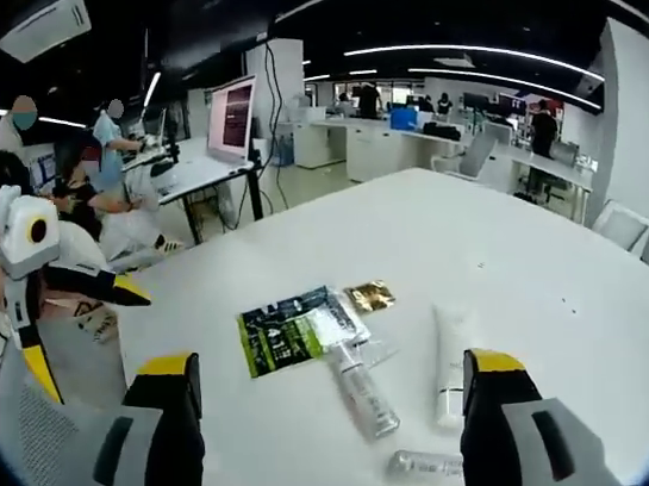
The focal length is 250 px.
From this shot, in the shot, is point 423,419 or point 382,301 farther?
point 382,301

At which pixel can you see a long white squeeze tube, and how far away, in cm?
[449,362], 24.2 cm

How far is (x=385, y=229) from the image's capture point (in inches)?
22.41

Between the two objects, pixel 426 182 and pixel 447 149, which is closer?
pixel 426 182

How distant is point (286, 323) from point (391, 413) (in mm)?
191

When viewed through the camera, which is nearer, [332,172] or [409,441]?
[409,441]

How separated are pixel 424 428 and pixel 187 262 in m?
0.51

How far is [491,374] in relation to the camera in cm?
6.8

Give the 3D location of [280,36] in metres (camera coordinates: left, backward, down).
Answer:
(0.898, -3.669, -4.069)

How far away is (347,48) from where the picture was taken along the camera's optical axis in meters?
4.07

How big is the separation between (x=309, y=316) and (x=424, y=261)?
246 mm

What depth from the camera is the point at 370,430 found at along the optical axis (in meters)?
0.20

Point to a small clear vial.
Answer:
(425, 467)

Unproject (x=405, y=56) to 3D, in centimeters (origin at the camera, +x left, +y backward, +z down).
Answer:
(-170.7, -411.5, -401.5)

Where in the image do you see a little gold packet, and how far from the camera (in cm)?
[368,297], 38.1 cm

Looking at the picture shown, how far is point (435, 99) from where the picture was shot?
178.97 inches

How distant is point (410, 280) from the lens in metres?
0.41

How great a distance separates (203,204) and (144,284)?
2218 mm

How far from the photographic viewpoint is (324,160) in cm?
376.7

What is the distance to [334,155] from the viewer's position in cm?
378.5
